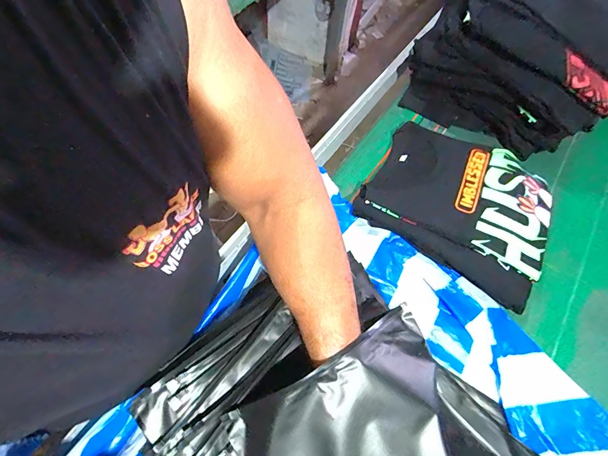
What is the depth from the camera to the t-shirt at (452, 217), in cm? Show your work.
Edge pixels: (376, 170), (541, 273)
Actual size parallel to the image plane ≈ 32.2 cm
Apparent size = √((541 - 376)² + (273 - 170)²) = 195 px
Focal length ≈ 340 px
Distance from the camera = focal length · actual size / apparent size = 340 · 32.2 / 195 = 56.1 cm
